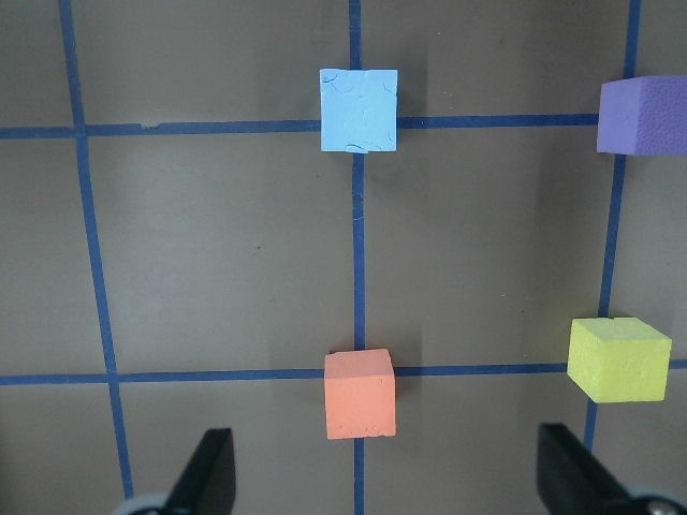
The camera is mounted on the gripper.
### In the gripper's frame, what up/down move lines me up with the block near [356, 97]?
up: 6.1 inches

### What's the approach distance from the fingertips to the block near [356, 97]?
9.4 inches

